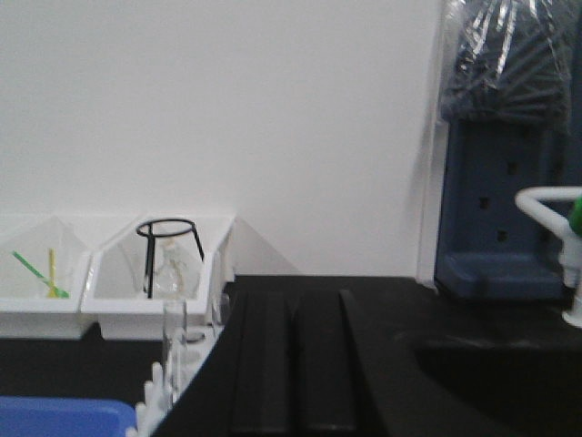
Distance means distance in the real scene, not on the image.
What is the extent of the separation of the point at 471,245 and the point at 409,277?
0.379 ft

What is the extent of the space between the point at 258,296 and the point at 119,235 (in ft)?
1.953

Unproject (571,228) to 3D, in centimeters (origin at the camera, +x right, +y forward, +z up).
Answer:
(26.5, 42.5, -2.0)

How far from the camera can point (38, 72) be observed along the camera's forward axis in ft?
2.327

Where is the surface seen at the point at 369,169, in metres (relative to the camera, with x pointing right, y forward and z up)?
(0.131, 0.738, 0.062)

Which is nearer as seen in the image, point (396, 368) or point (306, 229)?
point (396, 368)

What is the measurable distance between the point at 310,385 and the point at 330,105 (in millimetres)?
666

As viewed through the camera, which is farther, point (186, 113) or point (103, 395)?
point (186, 113)

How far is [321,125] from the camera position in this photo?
72.2 cm

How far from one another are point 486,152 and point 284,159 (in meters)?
0.314

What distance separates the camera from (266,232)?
0.772 m

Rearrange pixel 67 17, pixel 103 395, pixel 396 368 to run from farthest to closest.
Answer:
pixel 67 17, pixel 103 395, pixel 396 368

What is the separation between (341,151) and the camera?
0.732 metres

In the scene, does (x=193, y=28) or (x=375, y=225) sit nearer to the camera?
(x=193, y=28)

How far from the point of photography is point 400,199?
29.52 inches

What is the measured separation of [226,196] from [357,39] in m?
0.325

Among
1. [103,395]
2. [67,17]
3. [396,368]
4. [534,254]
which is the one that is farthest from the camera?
[534,254]

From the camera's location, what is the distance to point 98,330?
24.08 inches

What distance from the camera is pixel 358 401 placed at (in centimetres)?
7.5

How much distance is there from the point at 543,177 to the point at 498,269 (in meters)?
0.159

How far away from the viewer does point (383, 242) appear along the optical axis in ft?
2.529

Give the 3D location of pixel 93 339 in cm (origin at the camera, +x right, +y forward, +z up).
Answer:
(-25.7, 59.2, -17.2)

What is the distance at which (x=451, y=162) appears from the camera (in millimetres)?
704
